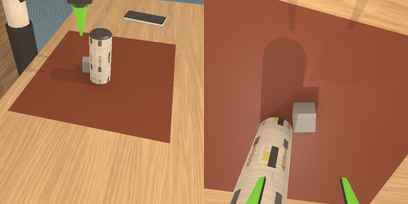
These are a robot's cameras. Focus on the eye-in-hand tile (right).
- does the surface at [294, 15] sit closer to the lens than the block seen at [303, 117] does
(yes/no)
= Yes
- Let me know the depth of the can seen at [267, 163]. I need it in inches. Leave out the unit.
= 6.2
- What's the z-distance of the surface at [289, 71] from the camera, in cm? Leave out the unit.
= 20.2
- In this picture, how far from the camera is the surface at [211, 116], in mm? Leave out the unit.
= 233
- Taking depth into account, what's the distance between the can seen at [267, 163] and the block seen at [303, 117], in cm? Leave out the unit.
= 7.2
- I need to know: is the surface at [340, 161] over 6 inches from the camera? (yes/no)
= Yes
